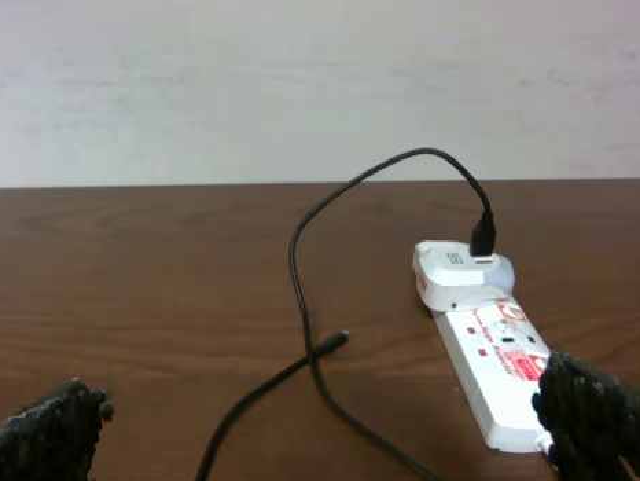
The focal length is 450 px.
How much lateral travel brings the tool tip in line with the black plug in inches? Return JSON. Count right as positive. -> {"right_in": 5.4}
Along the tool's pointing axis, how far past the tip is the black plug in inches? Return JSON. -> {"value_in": 9.4}
